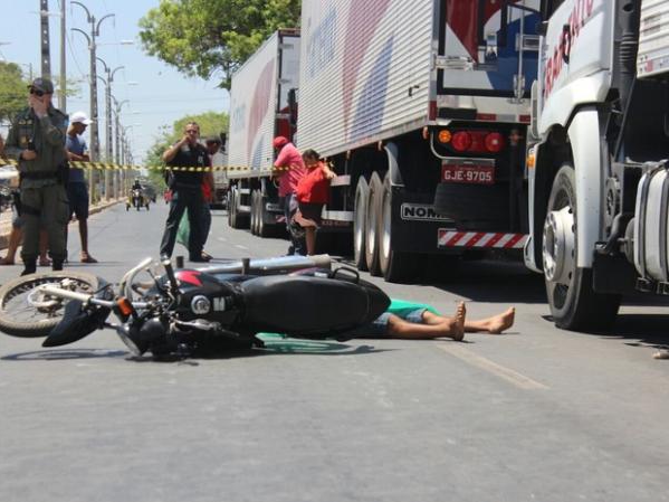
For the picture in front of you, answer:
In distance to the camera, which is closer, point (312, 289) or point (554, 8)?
point (312, 289)

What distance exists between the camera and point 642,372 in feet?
23.9

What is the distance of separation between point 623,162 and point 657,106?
1.40 ft

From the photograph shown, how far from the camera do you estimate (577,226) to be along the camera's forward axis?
871 centimetres

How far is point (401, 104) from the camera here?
13.0m

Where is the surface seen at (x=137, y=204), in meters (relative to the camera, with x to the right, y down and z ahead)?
(-8.94, -2.13, 56.34)

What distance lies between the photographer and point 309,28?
21.2 metres

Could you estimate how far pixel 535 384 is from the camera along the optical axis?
6.71 metres

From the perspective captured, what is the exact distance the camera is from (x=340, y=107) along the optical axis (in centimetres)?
1747

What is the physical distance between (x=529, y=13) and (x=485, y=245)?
88.8 inches

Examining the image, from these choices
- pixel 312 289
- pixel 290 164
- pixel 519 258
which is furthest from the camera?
pixel 290 164

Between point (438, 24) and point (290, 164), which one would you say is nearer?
point (438, 24)

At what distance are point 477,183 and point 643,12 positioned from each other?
165 inches

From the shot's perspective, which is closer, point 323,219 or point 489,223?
point 489,223

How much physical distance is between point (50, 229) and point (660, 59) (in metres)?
5.98

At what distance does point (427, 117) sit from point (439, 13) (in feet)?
3.31

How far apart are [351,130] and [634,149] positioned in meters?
8.16

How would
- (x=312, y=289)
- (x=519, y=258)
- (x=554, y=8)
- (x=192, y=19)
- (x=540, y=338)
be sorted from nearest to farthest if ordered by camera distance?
(x=312, y=289) → (x=540, y=338) → (x=554, y=8) → (x=519, y=258) → (x=192, y=19)

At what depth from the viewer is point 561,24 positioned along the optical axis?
963 centimetres

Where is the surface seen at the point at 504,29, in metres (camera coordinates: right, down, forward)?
(1.62, -2.11, 11.82)

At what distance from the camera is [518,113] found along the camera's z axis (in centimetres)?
1164

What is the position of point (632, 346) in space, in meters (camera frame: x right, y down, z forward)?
(2.06, 0.66, 8.56)

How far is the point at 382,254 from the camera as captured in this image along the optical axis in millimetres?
13703
